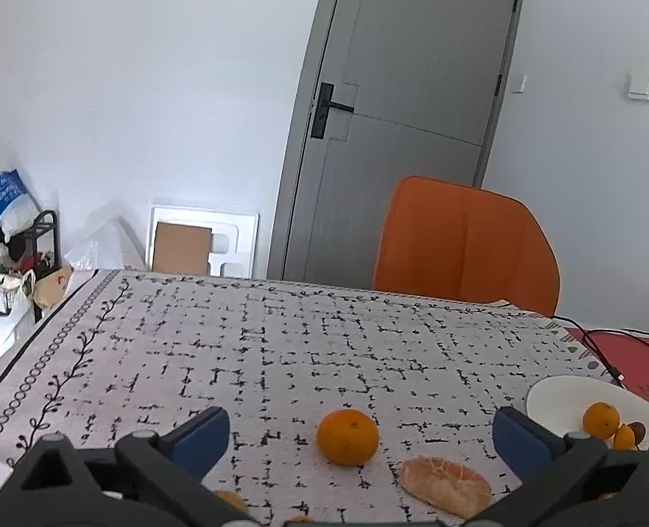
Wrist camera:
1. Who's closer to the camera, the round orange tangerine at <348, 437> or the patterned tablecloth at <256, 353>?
the round orange tangerine
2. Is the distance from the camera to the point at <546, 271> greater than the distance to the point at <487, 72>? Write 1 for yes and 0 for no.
0
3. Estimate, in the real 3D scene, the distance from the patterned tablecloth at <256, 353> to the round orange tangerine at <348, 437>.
roughly 15.3 cm
